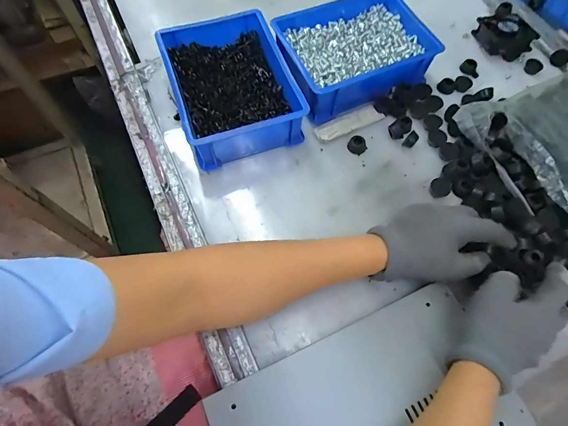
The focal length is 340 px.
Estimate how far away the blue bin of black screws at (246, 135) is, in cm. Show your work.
Opposite edges: (215, 18), (257, 153)
Actual size ≈ 18.9 cm
Size in the image = √((257 - 215)² + (153 - 18)²) = 141 px
Depth = focal length · actual size / size in the image = 340 · 18.9 / 141 = 45.6 cm
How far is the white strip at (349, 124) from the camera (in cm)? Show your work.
Opposite edges: (316, 137), (377, 111)
Actual size ≈ 9.0 cm
Size in the image = √((377 - 316)² + (137 - 111)²) = 66 px
Depth = focal length · actual size / size in the image = 340 · 9.0 / 66 = 46.4 cm
